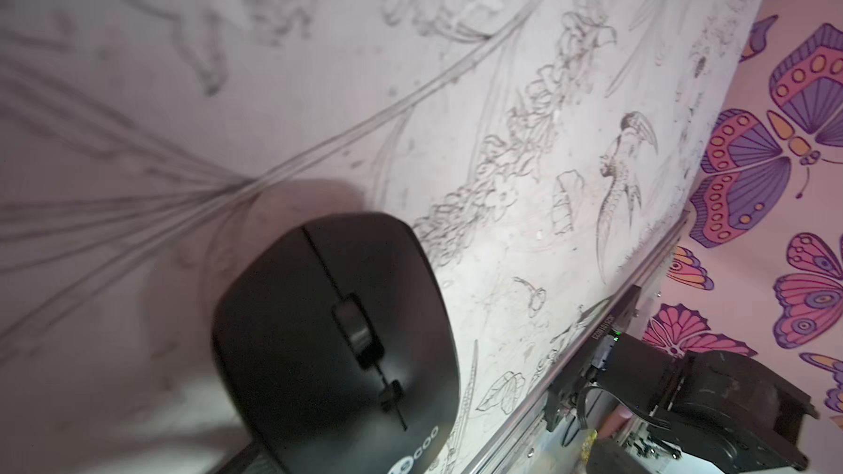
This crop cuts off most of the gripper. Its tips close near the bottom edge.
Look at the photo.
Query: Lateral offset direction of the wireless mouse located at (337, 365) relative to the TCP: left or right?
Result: From what I can see, left.
